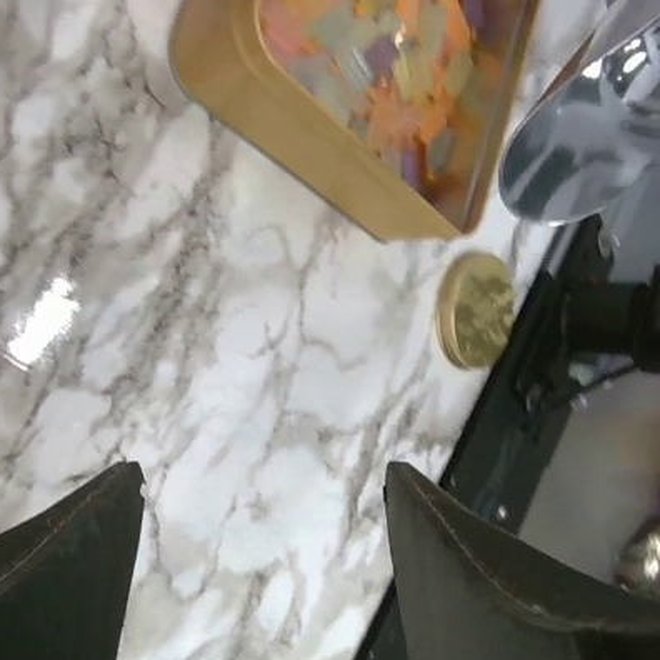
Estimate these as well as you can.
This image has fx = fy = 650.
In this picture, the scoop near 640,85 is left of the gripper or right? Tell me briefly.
Looks like right.
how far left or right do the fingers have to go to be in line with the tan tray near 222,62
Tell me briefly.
Around 21 millimeters to the left.
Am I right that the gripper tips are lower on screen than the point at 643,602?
No.
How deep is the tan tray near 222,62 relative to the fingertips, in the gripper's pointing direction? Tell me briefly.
191 millimeters forward.
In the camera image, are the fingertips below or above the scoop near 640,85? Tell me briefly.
In the camera image, the fingertips are below the scoop near 640,85.
